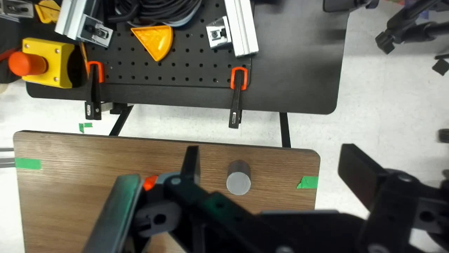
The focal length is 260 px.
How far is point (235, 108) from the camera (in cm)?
45.7
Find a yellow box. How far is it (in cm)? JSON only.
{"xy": [57, 66], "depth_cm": 47.3}
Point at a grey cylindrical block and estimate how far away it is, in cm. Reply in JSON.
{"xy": [238, 182], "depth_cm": 44.3}
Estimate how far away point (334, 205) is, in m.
1.216
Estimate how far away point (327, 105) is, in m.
0.467
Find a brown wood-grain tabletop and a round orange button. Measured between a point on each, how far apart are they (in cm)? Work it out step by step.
Brown wood-grain tabletop: pixel (87, 155), depth: about 52.8 cm
Round orange button: pixel (26, 64), depth: about 43.3 cm
Difference in the image plane: about 17.1 cm
Depth difference = 52.8 - 43.3 = 9.5 cm
Straight-line distance = sqrt(difference in the image plane^2 + depth difference^2) = sqrt(17.1^2 + 9.5^2) = 19.6 cm
